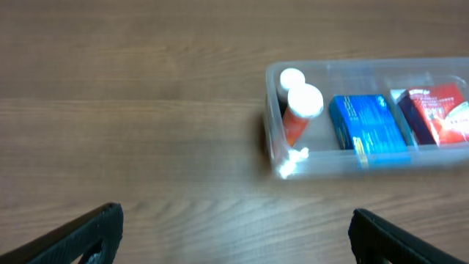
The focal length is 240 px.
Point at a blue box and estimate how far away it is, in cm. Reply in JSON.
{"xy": [367, 128], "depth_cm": 34.2}
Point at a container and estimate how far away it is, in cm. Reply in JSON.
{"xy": [315, 160], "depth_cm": 24.9}
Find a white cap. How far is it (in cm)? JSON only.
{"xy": [305, 95], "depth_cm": 23.1}
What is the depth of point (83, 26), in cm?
45.1
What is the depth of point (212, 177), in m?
0.330
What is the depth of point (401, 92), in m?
0.371
